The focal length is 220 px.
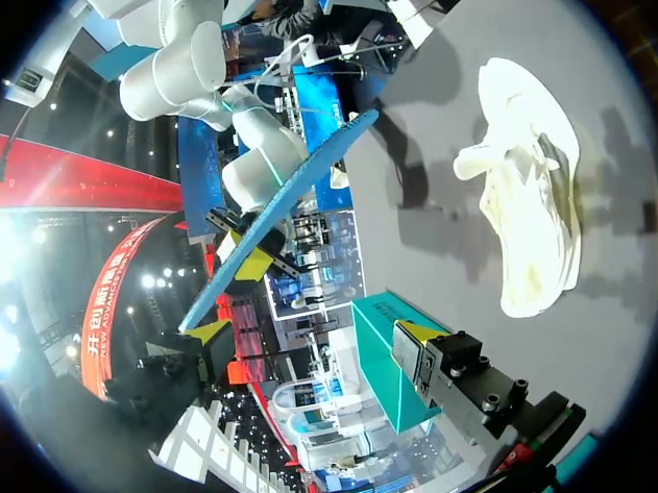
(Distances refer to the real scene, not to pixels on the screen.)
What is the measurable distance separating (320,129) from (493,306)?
241.2cm

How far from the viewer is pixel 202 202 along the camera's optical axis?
223.1cm

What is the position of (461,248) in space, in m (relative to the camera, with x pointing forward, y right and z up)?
(0.359, 0.247, -0.004)

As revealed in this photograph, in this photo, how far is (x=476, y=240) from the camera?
318 mm

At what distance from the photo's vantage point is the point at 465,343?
6.6cm

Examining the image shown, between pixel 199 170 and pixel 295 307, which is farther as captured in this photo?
pixel 295 307

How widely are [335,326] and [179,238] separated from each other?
17.542 ft

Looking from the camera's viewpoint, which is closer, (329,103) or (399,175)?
(399,175)

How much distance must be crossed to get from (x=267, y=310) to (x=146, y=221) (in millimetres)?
4303

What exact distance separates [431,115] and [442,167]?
0.107m

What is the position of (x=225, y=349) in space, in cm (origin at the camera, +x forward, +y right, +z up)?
(8.7, -4.8, -4.8)

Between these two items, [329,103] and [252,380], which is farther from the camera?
[252,380]

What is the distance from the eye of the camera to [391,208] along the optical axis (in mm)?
615

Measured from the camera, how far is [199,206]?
222.9 cm

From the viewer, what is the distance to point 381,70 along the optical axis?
4.788ft

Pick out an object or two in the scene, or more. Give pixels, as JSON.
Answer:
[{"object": "insole", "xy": [286, 197]}, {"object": "shoe", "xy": [530, 230]}]

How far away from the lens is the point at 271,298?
6.314 meters

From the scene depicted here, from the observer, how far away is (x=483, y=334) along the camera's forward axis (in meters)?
0.312
